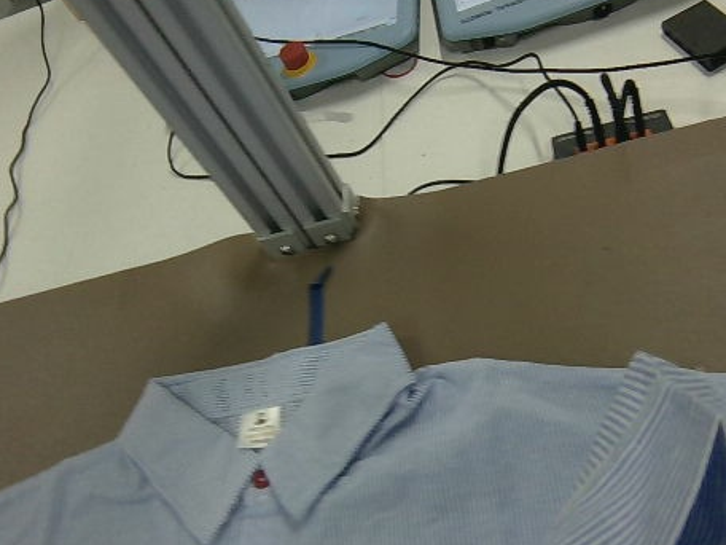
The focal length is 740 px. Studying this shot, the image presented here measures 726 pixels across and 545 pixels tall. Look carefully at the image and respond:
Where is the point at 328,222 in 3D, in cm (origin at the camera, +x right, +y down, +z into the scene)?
(-2.2, -3.2, 48.0)

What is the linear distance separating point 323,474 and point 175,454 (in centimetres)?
10.1

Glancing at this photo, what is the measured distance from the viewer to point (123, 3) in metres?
0.362

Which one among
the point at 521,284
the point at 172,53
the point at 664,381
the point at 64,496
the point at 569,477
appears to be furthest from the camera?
the point at 64,496

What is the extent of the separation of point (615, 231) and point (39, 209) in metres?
0.675

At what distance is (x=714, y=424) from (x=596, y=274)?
233 mm

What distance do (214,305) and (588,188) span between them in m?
0.261

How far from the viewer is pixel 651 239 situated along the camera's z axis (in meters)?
0.411

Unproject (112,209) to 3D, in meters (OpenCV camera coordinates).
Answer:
(-0.266, -0.066, 0.812)

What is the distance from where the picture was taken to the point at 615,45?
2.178ft

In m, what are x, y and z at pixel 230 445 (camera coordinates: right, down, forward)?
(-0.078, 0.102, 0.438)

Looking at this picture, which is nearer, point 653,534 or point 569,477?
point 653,534

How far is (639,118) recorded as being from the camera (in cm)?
54.7

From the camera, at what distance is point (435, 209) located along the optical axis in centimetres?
48.8

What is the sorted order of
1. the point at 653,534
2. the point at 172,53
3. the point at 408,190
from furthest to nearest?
the point at 408,190 > the point at 172,53 > the point at 653,534

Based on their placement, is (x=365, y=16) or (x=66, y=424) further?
(x=365, y=16)

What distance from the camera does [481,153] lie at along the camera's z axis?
655 mm

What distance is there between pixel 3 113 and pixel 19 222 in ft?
0.787

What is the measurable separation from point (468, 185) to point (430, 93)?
0.869 ft

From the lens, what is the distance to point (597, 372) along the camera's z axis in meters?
0.377

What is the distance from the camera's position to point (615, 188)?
17.39 inches

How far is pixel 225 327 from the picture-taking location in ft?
1.635

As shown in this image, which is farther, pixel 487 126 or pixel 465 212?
pixel 487 126
